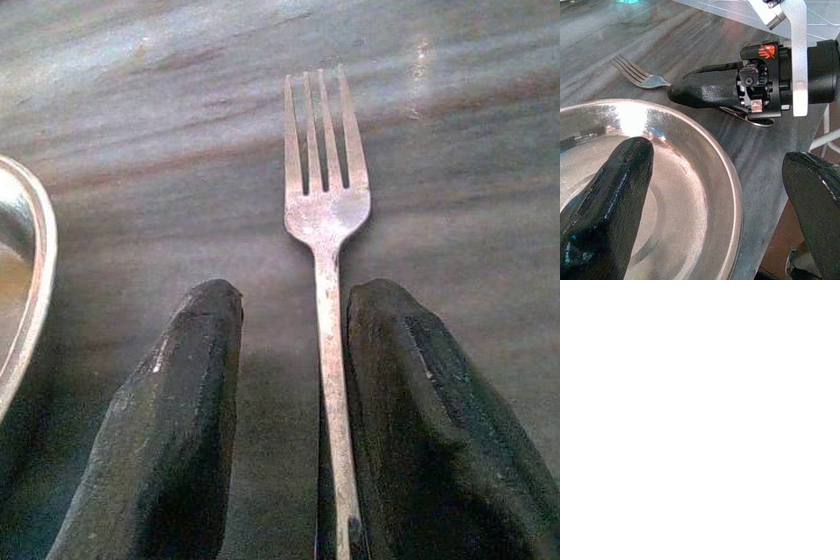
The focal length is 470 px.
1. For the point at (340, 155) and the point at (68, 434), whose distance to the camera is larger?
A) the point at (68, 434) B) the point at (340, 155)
B
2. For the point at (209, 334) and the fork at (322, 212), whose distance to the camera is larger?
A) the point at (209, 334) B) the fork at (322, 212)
B
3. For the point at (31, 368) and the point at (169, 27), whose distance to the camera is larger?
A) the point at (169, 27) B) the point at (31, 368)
A
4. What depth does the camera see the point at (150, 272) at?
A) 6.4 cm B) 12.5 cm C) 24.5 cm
B
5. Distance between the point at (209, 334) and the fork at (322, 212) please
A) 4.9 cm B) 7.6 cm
A
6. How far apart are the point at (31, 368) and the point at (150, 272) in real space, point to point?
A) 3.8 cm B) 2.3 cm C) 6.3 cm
A
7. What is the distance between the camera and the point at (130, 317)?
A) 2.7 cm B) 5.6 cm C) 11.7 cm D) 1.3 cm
C
